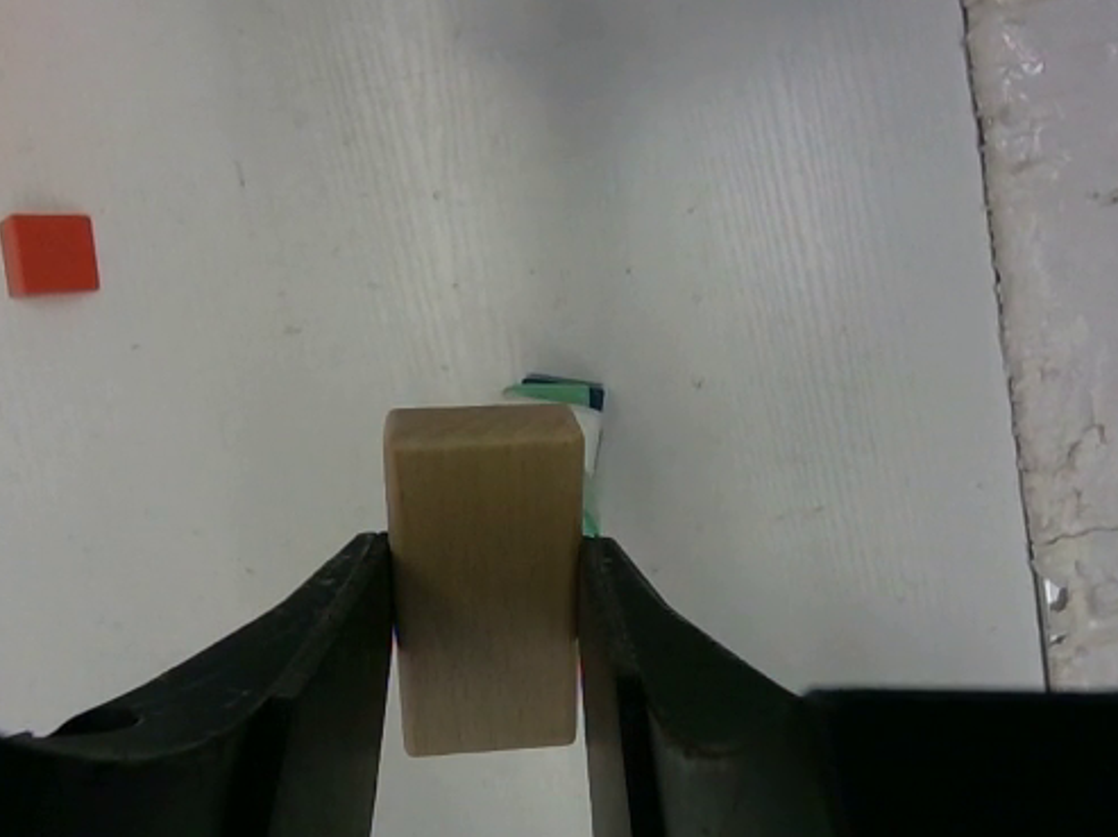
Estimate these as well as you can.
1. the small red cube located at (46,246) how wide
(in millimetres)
34 millimetres.
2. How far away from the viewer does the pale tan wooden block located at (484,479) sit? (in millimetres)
131 millimetres.
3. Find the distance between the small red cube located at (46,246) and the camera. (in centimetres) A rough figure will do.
34 centimetres.
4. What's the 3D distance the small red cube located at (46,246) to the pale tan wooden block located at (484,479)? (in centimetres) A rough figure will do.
29 centimetres.
